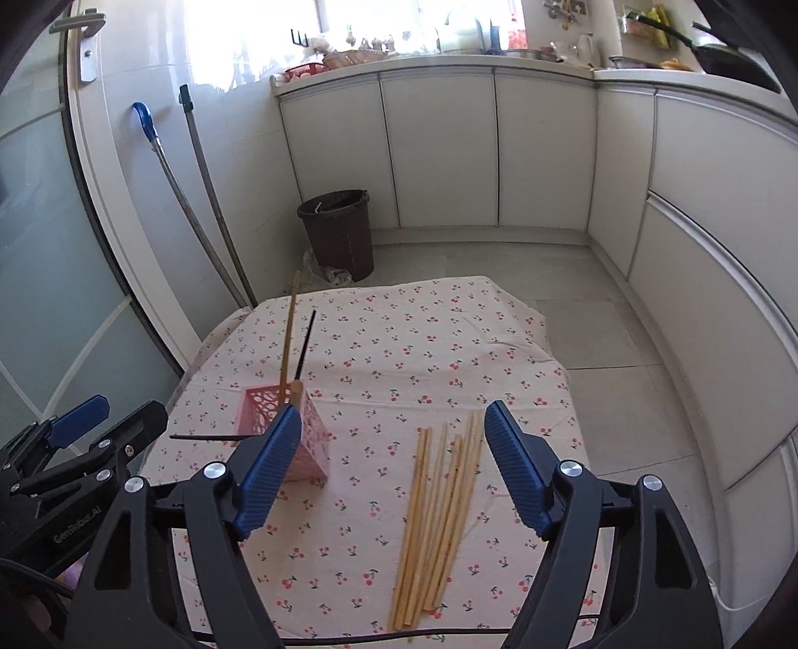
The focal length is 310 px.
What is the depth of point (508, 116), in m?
0.843
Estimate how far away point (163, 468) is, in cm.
33.1
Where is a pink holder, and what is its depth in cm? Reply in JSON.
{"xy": [256, 413], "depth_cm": 30.6}
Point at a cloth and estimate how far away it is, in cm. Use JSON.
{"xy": [403, 359], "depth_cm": 43.8}
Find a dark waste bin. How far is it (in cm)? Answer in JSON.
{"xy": [336, 217], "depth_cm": 93.1}
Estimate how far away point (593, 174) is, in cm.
90.6
